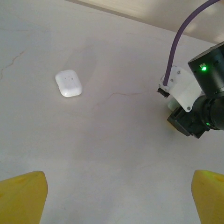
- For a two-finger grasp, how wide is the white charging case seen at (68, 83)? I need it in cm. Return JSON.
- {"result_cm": 4.4}
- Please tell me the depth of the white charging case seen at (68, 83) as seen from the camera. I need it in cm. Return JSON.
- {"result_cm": 35.5}
